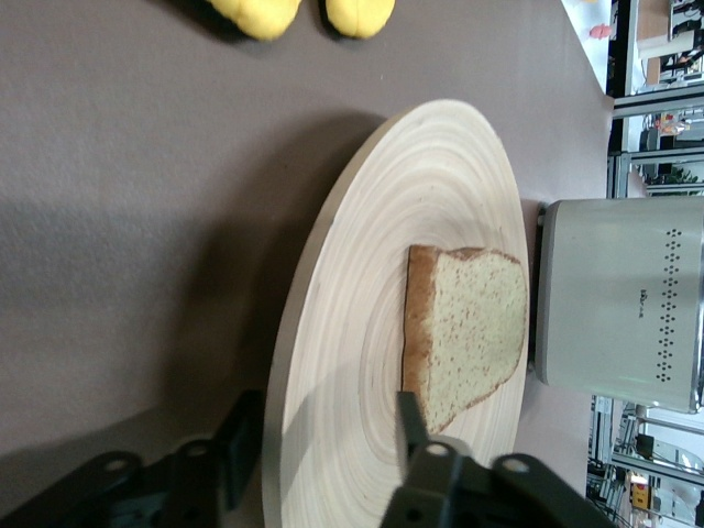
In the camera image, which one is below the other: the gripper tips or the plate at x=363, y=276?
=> the gripper tips
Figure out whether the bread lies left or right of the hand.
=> right
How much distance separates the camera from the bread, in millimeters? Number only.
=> 283
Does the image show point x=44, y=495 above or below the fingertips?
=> below
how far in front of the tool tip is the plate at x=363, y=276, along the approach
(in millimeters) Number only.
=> 51
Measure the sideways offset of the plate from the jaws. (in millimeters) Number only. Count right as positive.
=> +14
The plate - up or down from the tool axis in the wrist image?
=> up
